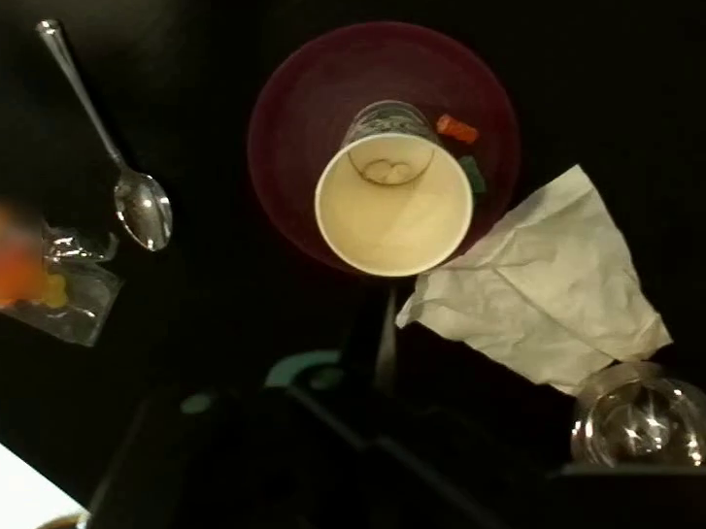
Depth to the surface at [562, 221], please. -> Approximately 51.5 centimetres.
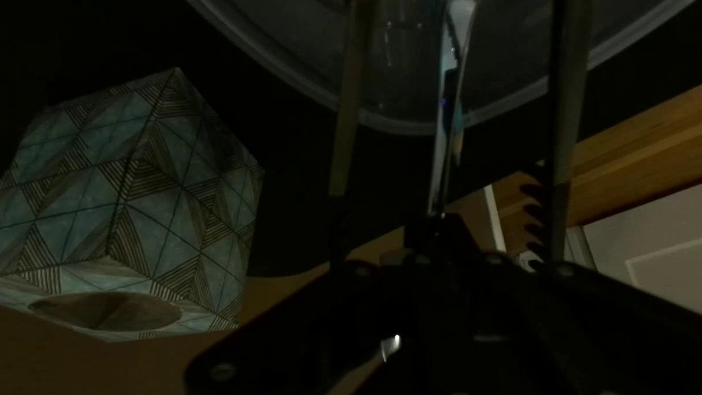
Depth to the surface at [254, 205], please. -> Approximately 31.9 centimetres.
